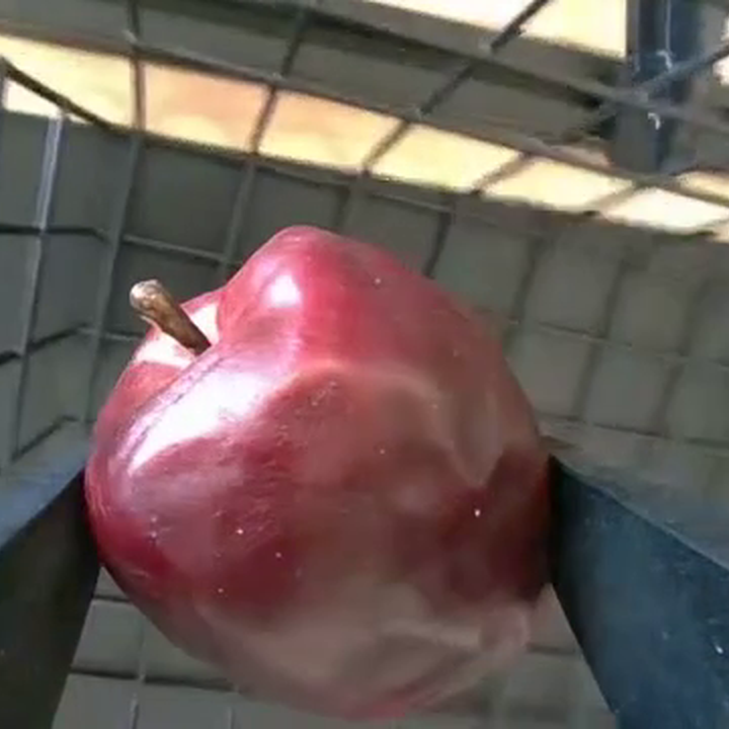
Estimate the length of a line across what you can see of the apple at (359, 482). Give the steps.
Physical span ≈ 6.4 cm
Edge pixels: (101, 412), (547, 533)
Apparent span = √((547 - 101)² + (533 - 412)²) = 462 px
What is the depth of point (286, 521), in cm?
7.4
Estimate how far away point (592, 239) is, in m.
0.193
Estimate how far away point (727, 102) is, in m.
0.187
